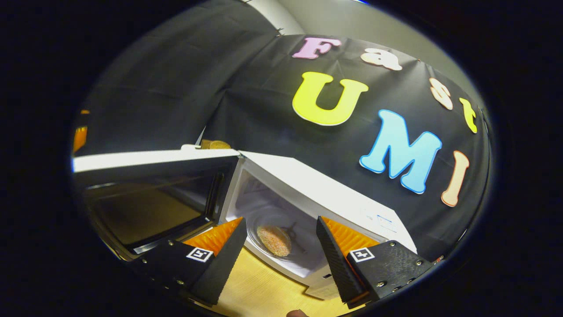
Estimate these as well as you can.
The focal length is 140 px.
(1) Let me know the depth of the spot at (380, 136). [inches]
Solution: 18.1 in.
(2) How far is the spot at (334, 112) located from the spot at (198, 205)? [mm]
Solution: 595 mm.
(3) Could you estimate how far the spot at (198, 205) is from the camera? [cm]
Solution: 24.0 cm.
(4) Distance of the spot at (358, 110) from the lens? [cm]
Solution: 50.5 cm.
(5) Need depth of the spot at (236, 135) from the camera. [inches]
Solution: 29.9 in.
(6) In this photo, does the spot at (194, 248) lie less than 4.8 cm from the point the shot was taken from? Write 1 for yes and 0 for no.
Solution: 0
